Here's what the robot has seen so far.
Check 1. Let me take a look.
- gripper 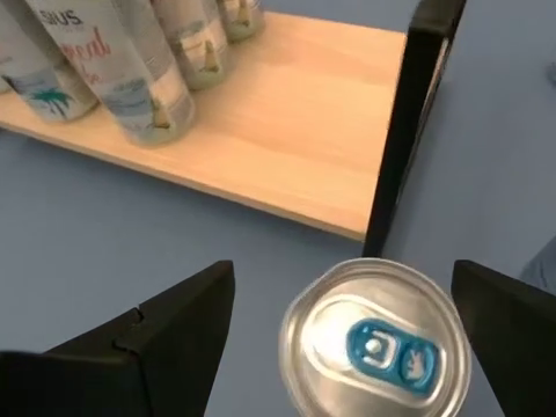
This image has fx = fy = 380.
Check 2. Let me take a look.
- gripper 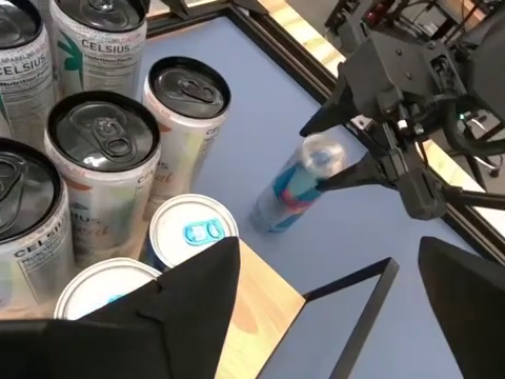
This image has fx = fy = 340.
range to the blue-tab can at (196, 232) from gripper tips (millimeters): 118
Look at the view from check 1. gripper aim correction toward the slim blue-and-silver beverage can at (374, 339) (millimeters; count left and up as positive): -11, -25
